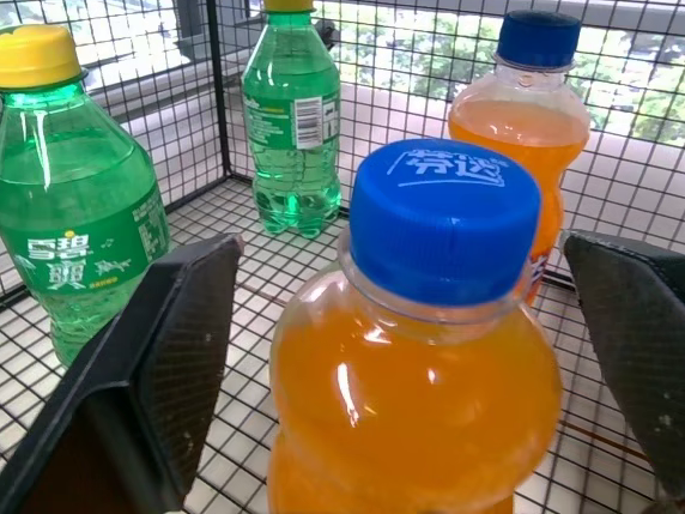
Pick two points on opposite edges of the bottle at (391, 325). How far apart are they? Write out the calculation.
Real size ≈ 5.2 cm
Opposite edges: (278, 325), (537, 325)
Size in pixels = 537 − 278 = 259 px
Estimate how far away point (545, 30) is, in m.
0.166
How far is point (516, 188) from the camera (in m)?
0.075
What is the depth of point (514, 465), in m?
0.091
